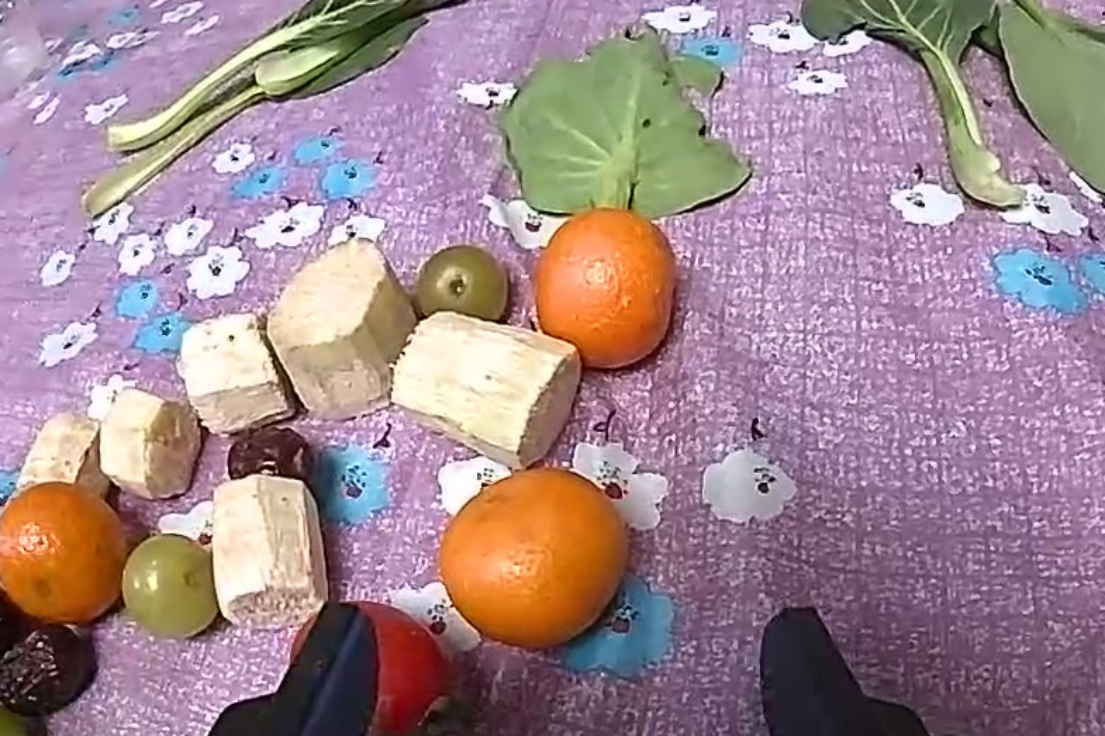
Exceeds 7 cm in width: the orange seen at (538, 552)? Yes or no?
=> No
